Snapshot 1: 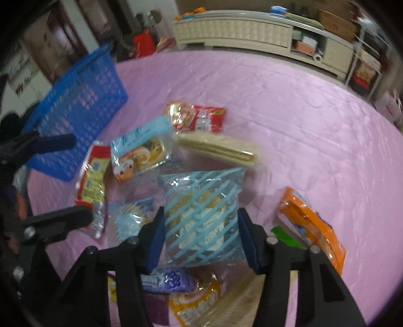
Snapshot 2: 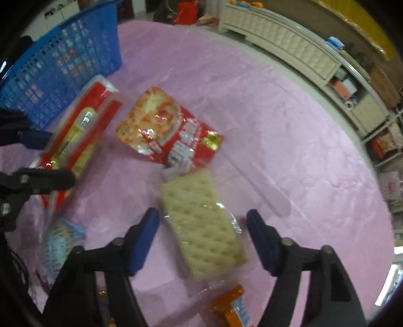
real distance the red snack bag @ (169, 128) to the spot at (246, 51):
212 millimeters
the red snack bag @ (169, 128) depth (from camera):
126 millimeters
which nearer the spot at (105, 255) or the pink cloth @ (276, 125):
the spot at (105, 255)
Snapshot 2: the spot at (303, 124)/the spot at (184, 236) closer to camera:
the spot at (184, 236)
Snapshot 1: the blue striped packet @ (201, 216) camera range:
100 millimeters
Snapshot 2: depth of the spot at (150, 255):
102 millimeters
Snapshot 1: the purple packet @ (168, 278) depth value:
93 millimeters
